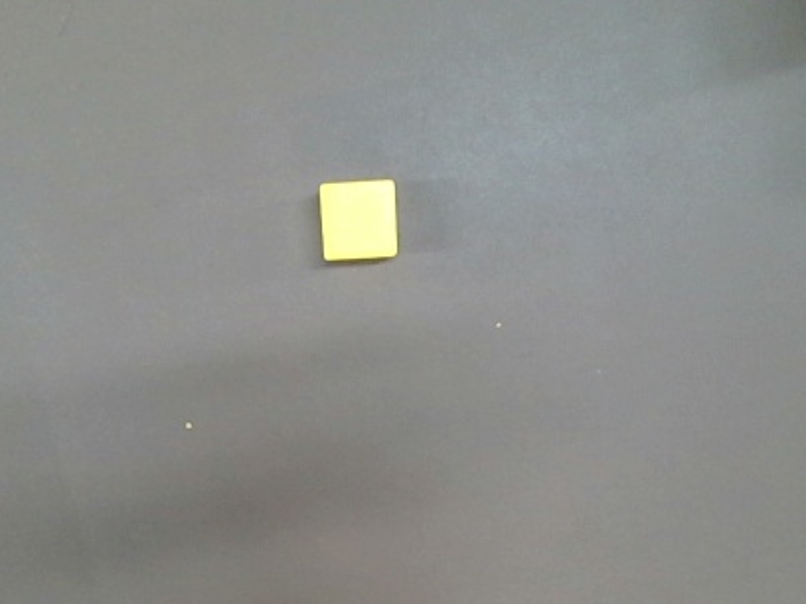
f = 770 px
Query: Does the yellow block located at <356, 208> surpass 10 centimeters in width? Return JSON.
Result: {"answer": false}
